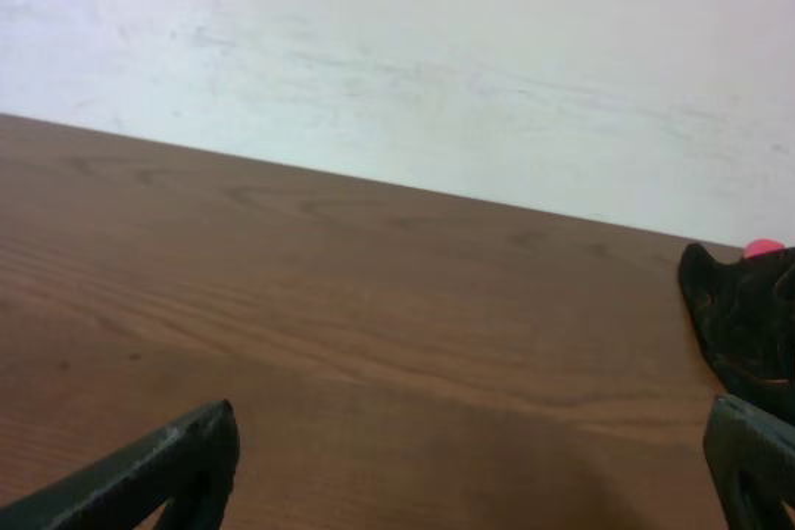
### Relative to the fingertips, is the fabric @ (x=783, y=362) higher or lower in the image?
In the image, the fabric @ (x=783, y=362) appears higher than the fingertips.

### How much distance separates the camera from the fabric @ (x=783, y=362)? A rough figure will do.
Looks like 39 cm.

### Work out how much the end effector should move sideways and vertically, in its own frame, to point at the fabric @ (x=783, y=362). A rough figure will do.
Move 26 cm right and 17 cm down.

